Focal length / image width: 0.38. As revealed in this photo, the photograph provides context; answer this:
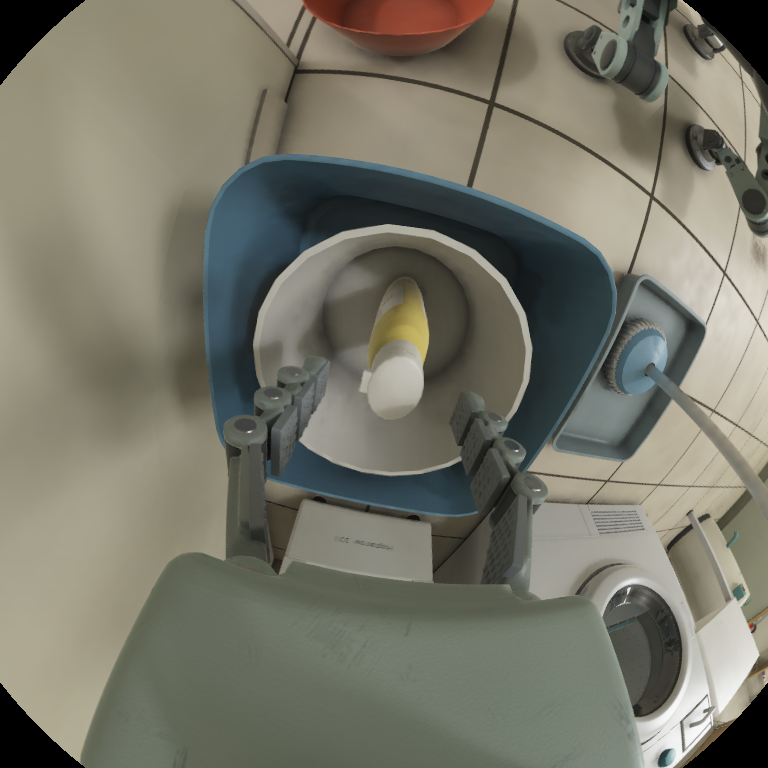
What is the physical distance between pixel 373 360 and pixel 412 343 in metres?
0.028

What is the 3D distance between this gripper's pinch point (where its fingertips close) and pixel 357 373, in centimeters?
20.6

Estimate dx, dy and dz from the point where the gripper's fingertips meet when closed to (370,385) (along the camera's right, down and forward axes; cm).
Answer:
(-1.1, -1.0, 0.9)

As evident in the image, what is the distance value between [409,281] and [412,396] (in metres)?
0.138

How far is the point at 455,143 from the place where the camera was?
11.29 inches

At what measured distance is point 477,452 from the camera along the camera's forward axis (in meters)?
0.122

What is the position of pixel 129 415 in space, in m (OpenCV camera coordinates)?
(-0.234, 0.029, 0.197)

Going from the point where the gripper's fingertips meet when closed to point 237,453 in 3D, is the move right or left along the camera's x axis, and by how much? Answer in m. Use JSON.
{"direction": "left", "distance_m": 0.050}

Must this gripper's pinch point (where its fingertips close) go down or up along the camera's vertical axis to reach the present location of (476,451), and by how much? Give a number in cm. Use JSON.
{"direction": "down", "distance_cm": 1.9}

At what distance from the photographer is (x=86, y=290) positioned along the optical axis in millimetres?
121

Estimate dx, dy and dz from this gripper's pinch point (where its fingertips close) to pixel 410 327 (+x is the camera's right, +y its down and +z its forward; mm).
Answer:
(12, -45, 22)

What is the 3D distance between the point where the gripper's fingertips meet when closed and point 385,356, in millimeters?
26

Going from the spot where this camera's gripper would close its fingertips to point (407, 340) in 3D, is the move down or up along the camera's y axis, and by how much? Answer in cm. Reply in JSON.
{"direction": "up", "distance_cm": 3.6}

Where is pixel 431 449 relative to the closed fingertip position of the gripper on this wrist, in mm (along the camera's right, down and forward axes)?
(41, 51, 121)

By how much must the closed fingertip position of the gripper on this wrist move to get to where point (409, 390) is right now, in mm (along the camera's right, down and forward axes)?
(10, -8, 8)

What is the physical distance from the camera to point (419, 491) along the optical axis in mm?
290

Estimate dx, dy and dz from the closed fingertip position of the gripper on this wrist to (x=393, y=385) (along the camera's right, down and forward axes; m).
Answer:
(0.001, -0.010, 0.007)

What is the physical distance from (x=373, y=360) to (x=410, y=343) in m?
0.028

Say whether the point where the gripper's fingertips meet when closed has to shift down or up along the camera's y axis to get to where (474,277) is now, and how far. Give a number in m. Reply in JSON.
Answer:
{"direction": "up", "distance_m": 0.096}

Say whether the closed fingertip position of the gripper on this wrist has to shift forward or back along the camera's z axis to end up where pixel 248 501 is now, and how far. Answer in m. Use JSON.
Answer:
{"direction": "back", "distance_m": 0.087}
